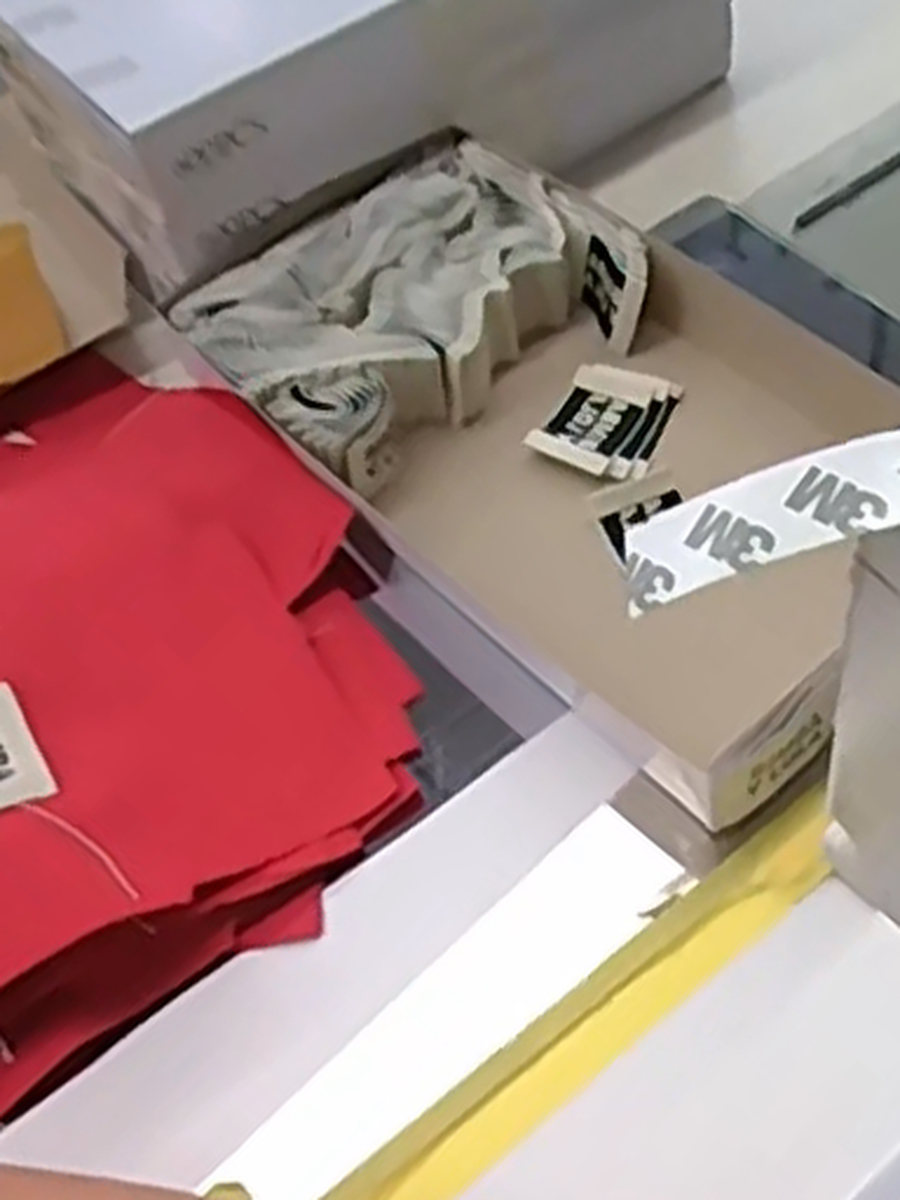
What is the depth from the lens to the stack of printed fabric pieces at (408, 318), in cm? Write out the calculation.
Edges: (257, 408), (608, 211)
True size across the view ≈ 16.6 cm
Size in pixels = √((608 − 257)² + (408 − 211)²) = 403 px
Focal length ≈ 1330 px
Distance from the camera = focal length × true size / size in pixels = 1330 × 16.6 / 403 = 54.8 cm
